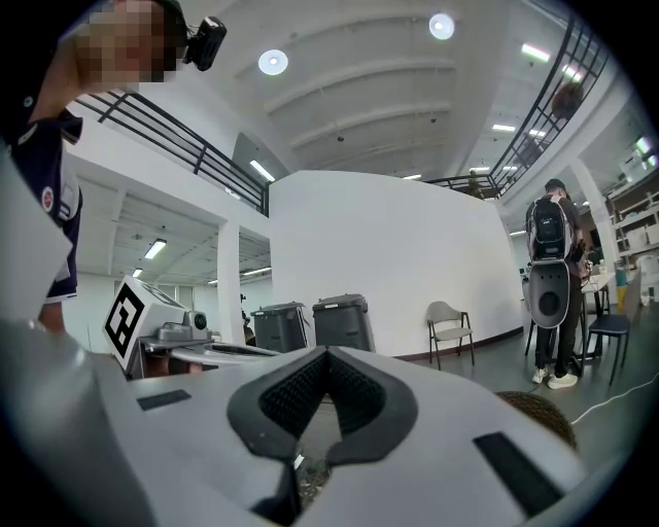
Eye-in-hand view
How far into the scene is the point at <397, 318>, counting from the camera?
1.93m
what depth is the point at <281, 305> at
1.91m
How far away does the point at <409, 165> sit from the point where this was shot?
5.22m
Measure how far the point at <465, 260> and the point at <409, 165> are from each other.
5.51m
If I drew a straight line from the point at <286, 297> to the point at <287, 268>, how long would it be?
0.49m
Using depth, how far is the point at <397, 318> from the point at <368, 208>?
1.63m
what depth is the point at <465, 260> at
1.74m
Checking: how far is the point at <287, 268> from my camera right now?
2.49m
